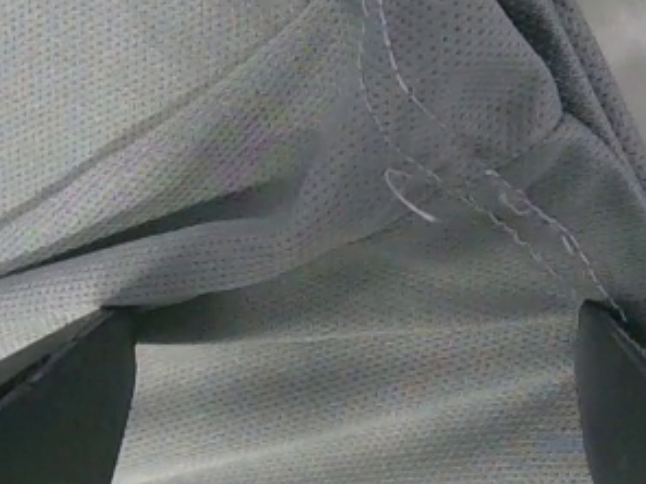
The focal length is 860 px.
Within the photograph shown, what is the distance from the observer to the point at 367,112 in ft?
0.441

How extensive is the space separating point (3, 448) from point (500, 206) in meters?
0.079

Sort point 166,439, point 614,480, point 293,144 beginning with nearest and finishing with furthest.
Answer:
point 614,480, point 293,144, point 166,439

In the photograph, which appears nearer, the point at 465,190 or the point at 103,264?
the point at 465,190

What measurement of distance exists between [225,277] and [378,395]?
1.41 inches

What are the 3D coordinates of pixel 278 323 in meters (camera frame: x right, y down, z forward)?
(-0.008, 0.015, 0.157)

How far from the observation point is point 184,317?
16.1cm

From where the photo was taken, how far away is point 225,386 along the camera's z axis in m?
0.167

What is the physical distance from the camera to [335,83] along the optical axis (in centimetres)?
13.5

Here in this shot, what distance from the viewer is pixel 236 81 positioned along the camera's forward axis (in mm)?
139

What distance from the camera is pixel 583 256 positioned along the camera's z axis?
13.7cm

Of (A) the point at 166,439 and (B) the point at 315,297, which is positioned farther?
(A) the point at 166,439

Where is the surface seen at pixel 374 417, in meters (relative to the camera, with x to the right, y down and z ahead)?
(0.010, 0.033, 0.163)

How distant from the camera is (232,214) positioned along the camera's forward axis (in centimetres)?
15.2

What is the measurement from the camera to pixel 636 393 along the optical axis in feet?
0.363

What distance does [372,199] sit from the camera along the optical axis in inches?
5.55

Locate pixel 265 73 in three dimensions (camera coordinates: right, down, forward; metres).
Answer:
(-0.009, -0.027, 0.137)

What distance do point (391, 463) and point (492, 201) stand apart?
0.060 metres

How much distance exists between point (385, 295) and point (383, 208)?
16mm

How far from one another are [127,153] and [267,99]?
1.10 inches

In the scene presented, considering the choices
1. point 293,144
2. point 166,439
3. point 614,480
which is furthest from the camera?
point 166,439

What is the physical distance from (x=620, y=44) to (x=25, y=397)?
0.096 meters
